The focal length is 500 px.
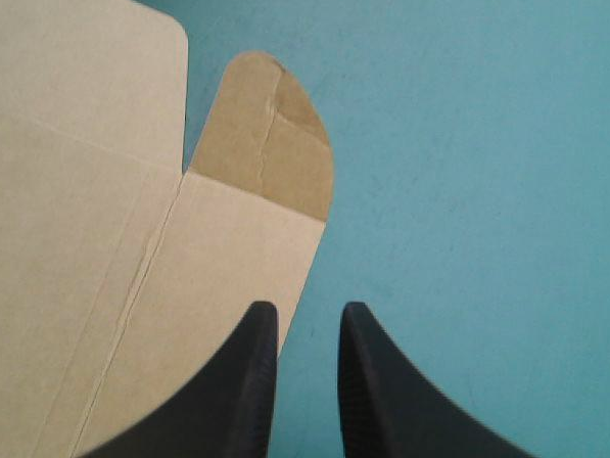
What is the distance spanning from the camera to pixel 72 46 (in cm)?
32.3

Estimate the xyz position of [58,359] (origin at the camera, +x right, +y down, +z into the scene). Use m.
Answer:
(-0.149, 0.079, 0.313)

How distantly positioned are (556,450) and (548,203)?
0.170 meters

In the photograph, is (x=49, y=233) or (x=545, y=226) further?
(x=545, y=226)

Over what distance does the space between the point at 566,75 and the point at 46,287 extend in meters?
0.386

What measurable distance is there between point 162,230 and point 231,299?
62 mm

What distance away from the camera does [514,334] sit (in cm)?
35.7

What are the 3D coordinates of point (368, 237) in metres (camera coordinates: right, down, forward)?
(0.043, 0.006, 0.345)

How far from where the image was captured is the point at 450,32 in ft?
1.183

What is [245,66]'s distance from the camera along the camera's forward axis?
1.113 feet

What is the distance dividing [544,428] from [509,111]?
22.2cm

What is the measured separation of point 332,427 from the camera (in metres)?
0.336

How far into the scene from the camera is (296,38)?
0.345 m

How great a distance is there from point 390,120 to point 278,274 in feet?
0.436

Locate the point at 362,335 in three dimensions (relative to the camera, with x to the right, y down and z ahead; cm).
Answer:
(1.1, 2.1, 10.1)

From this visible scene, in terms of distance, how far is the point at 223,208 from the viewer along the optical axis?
33.2cm

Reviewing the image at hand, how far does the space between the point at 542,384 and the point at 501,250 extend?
9.6cm

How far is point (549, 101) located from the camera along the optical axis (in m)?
0.368

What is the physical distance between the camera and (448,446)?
6.7cm
